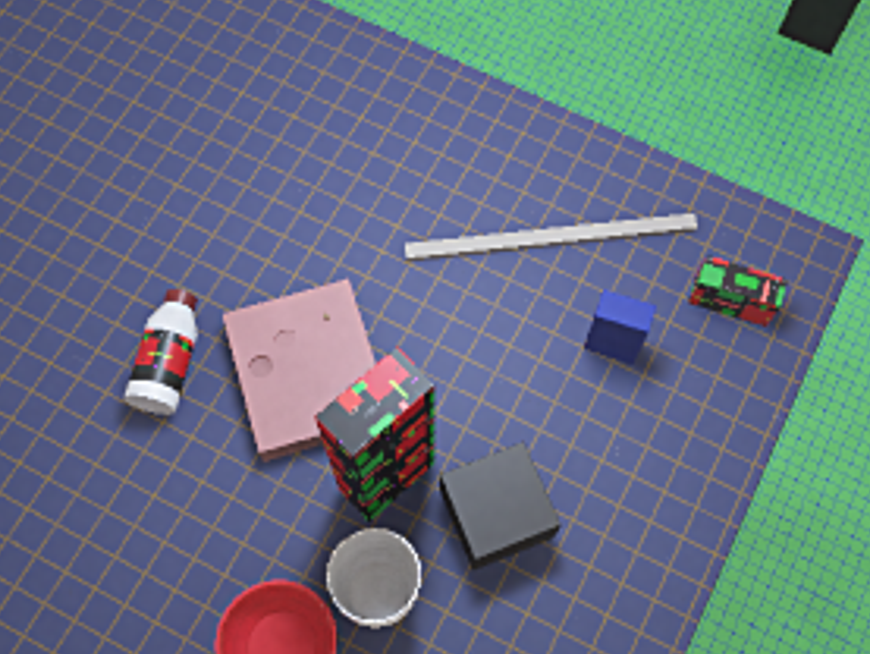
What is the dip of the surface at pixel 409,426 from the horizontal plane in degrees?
89
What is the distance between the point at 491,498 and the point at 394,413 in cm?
18
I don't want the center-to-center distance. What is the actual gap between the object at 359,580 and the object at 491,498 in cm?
5
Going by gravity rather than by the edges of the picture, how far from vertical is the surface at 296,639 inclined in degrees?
88
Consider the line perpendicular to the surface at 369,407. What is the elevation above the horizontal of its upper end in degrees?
90
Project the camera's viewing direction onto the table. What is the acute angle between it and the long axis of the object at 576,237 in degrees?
83
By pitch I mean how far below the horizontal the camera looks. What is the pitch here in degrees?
66
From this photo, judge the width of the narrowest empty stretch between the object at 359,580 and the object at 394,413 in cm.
3
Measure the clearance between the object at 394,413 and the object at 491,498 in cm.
2
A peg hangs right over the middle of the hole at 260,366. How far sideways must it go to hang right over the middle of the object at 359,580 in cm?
23
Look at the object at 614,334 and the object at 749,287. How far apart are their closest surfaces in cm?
6
